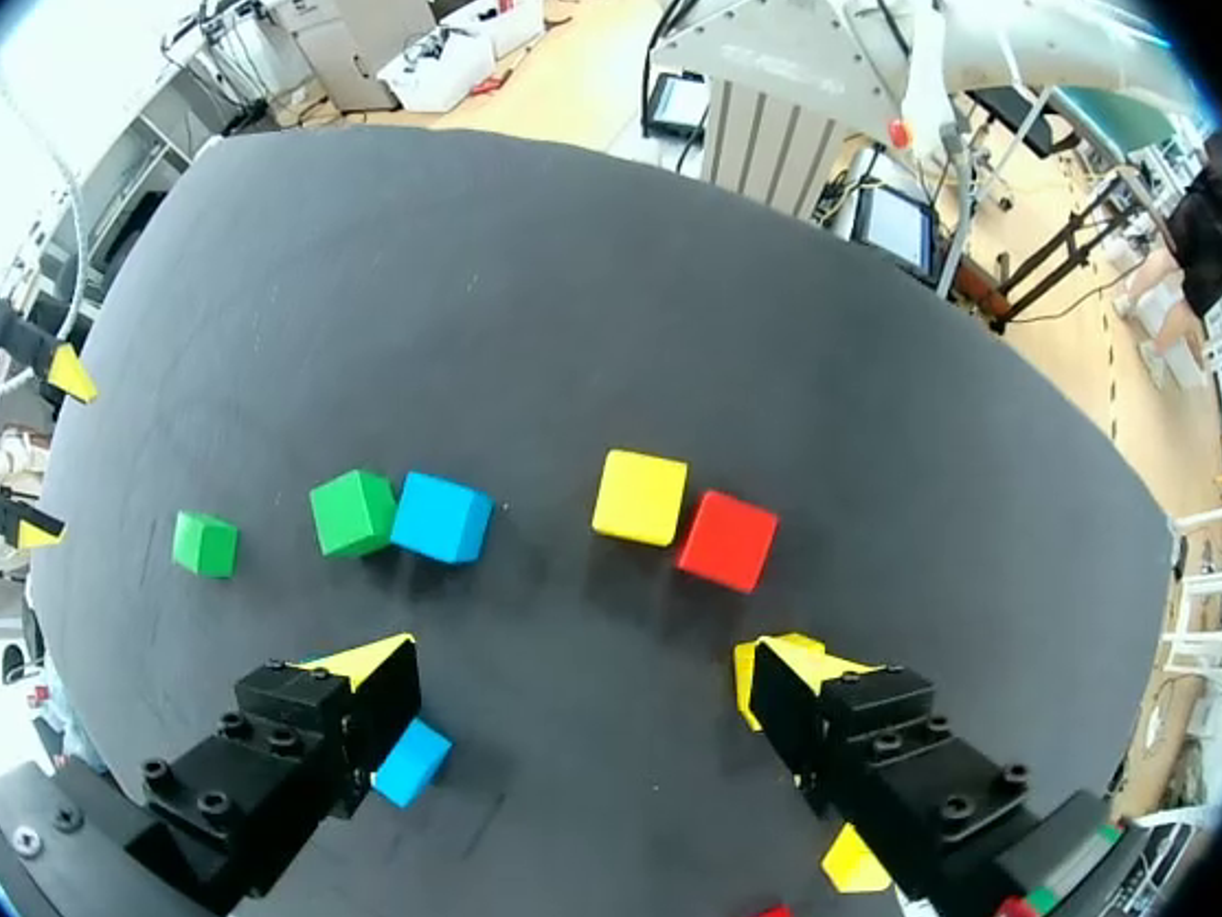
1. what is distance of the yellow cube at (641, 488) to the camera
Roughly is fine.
0.17 m
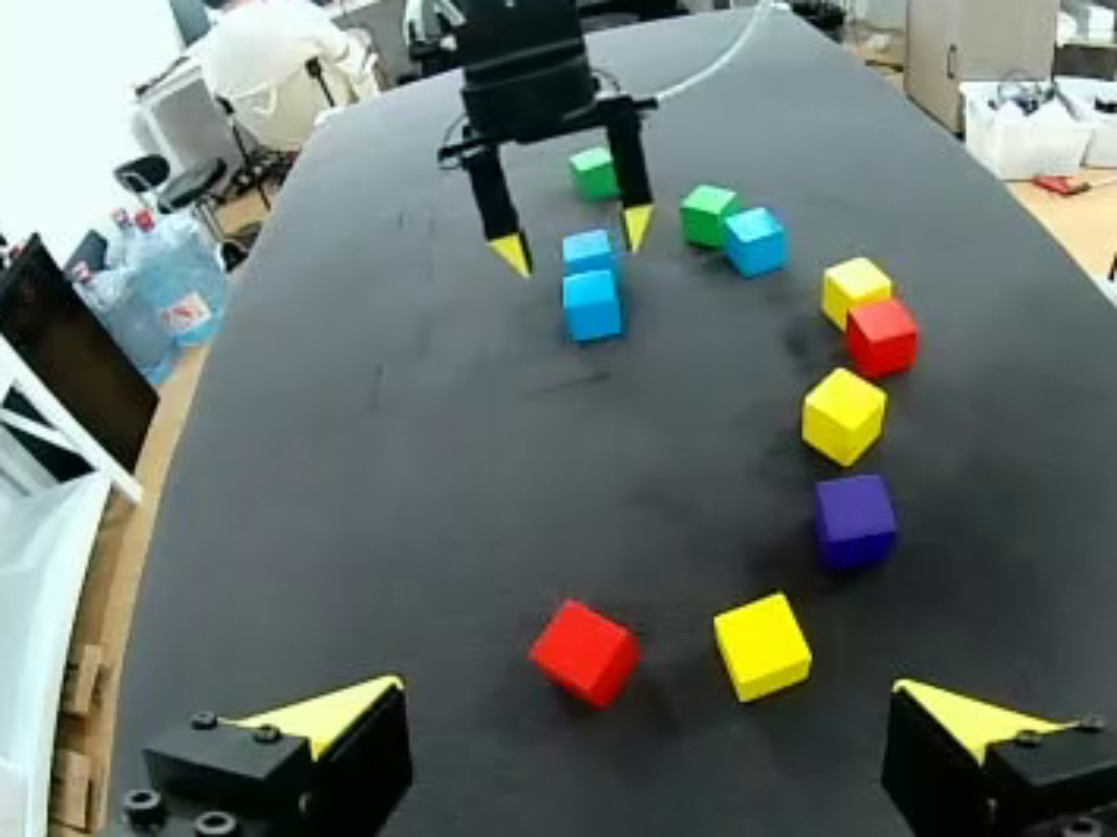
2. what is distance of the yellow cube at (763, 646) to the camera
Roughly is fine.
0.25 m
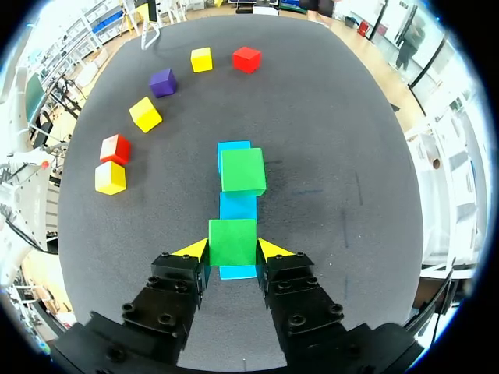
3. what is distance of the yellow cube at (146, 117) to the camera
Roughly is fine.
0.17 m
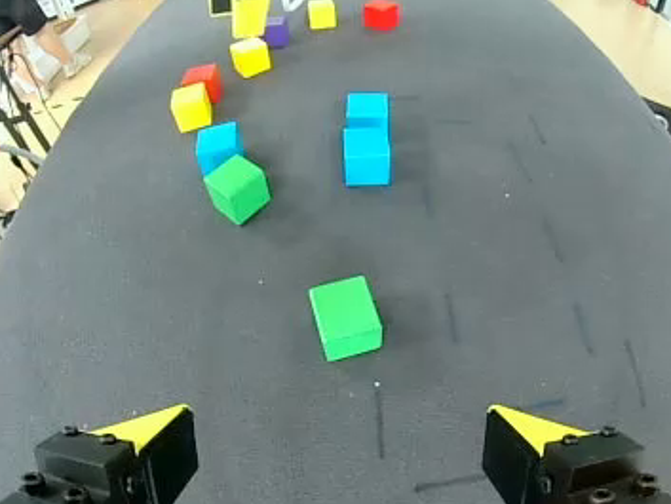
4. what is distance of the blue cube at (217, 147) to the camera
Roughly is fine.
0.27 m
